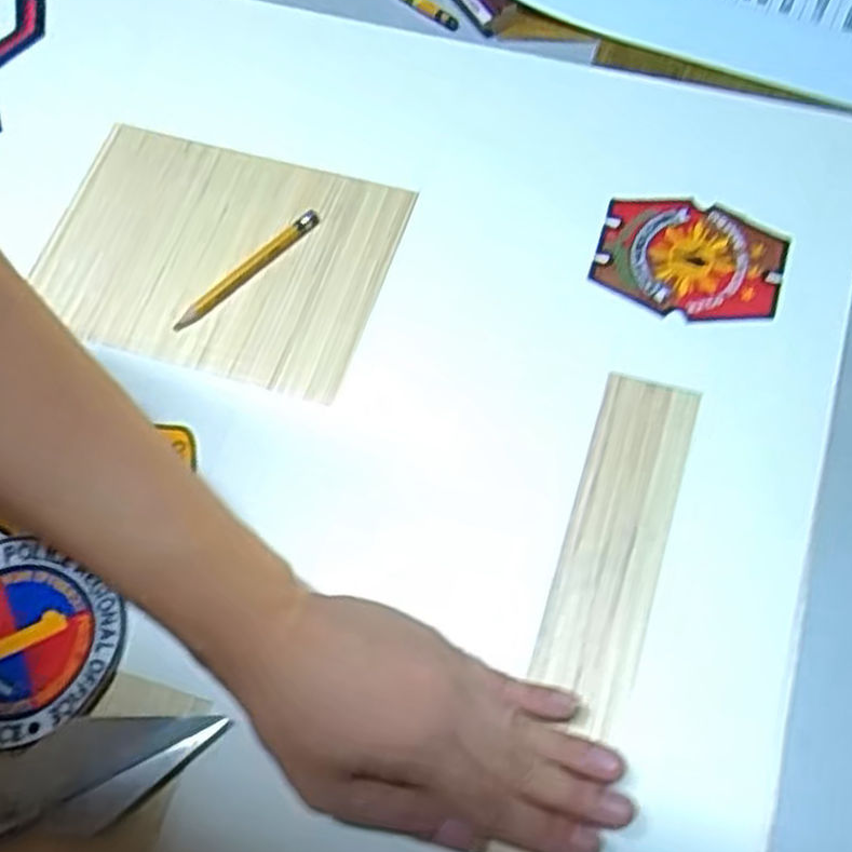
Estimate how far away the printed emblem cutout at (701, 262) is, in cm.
47.5
